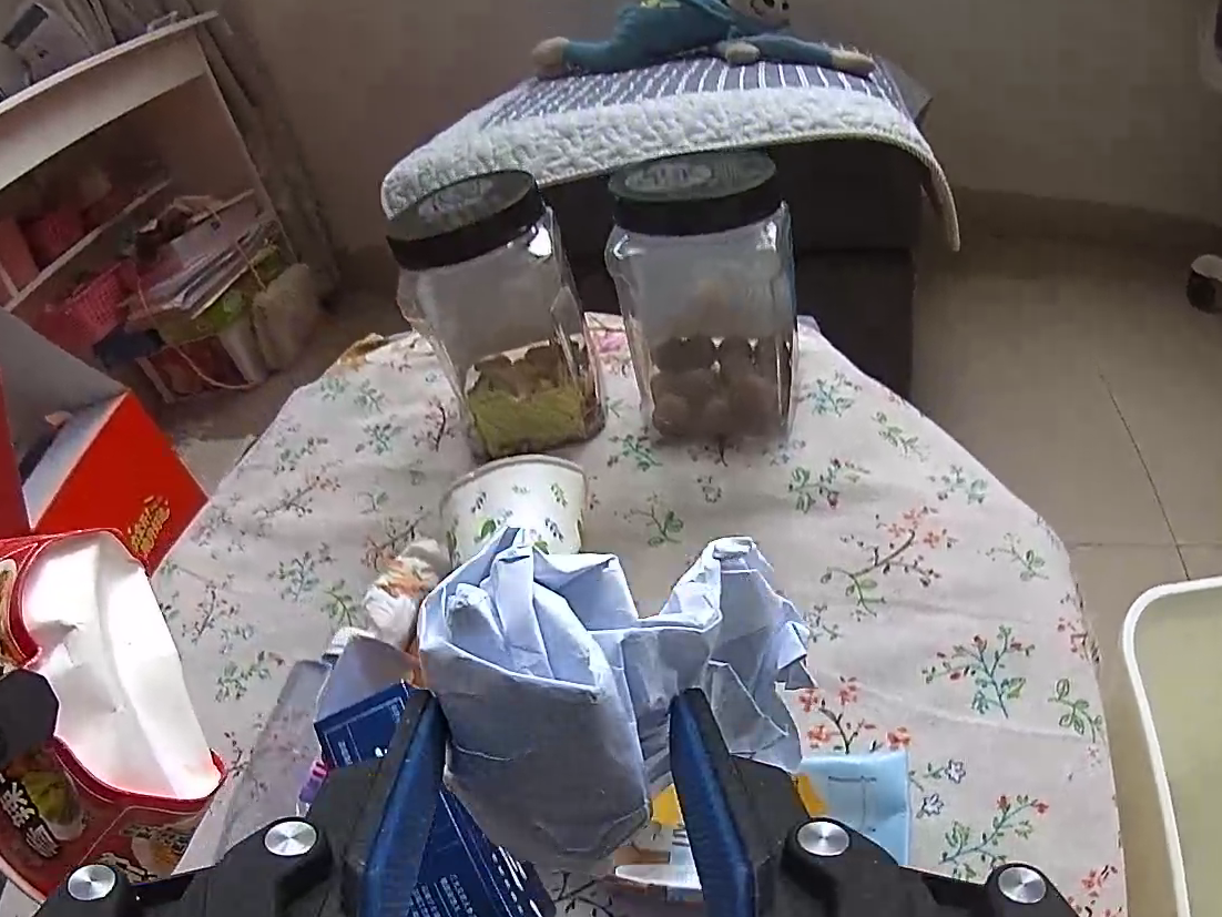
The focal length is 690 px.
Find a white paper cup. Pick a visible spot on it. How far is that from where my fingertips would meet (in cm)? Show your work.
Where the fingertips would meet: pixel (568, 731), depth ≈ 12.9 cm
White paper cup: pixel (517, 507), depth ≈ 33.3 cm
Ahead = object depth - fingertip depth = 33.3 - 12.9 = 20.4 cm
Right of the fingertips ≈ -2.3 cm
Down from the fingertips ≈ -5.4 cm
Total distance = √(ahead² + right² + down²) = √(20.4² + (-2.3)² + (-5.4)²) = 21.2 cm
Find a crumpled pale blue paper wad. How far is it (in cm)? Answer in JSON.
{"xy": [550, 695], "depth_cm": 11.2}
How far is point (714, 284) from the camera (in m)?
0.327
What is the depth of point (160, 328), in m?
1.117
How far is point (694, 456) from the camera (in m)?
0.402
